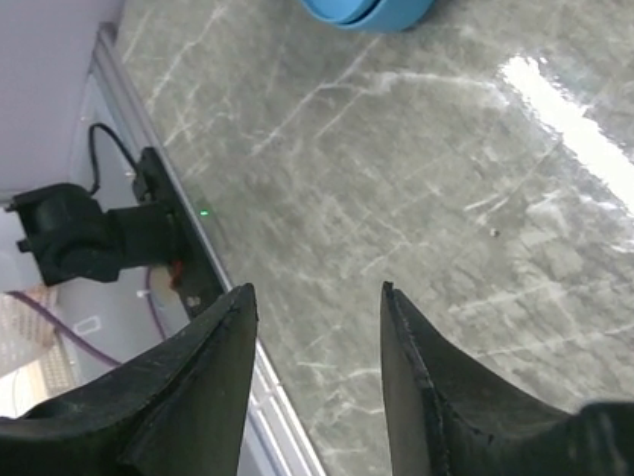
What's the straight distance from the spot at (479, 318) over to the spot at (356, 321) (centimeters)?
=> 10.9
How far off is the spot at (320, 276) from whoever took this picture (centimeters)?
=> 45.8
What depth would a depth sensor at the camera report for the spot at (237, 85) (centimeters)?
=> 51.6
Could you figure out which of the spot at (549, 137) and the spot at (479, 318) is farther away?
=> spot at (479, 318)
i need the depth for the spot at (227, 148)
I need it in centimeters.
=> 54.3
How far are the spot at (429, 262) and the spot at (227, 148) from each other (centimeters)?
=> 25.0
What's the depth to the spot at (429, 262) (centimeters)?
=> 36.8
